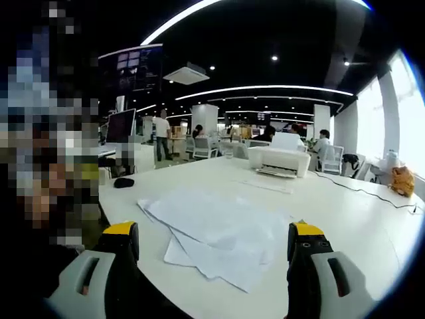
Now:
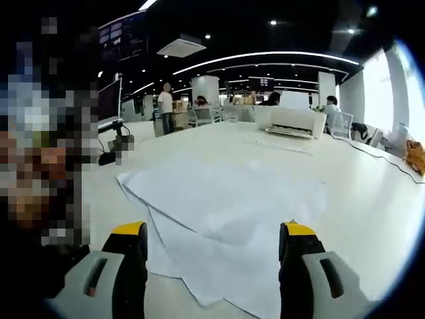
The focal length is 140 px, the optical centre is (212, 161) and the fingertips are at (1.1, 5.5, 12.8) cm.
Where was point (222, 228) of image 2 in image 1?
[217, 241]
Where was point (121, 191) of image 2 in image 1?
[143, 214]
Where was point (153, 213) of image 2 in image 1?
[174, 232]
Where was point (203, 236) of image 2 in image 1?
[208, 245]
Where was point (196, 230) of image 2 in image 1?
[201, 240]
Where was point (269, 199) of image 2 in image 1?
[249, 226]
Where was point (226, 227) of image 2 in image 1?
[220, 240]
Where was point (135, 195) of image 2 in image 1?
[156, 217]
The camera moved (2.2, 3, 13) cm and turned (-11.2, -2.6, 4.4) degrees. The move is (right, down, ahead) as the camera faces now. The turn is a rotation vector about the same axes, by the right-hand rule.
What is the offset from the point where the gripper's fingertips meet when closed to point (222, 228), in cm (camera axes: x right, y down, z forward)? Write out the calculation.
Same point in image 1: (217, 241)
Lens distortion: too large to triangulate
Estimated depth ≈ 16.4 cm
Right of the camera ≈ 1.2 cm
Down from the camera ≈ 8.5 cm
From the fingertips = (right, down, depth) − fingertips = (1.2, 8.5, 16.4) − (1.1, 5.5, 12.8) = (0.1, 3.0, 3.6) cm
Between the fingers? no
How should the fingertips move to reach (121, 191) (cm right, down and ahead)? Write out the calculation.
Same point in image 1: (143, 214)
Lens distortion: too large to triangulate
Estimated depth ≈ 24.9 cm
Right of the camera ≈ -19.5 cm
Down from the camera ≈ 6.3 cm
From the fingertips = (right, down, depth) − fingertips = (-19.5, 6.3, 24.9) − (1.1, 5.5, 12.8) = (-20.6, 0.8, 12.1) cm
Between the fingers? no
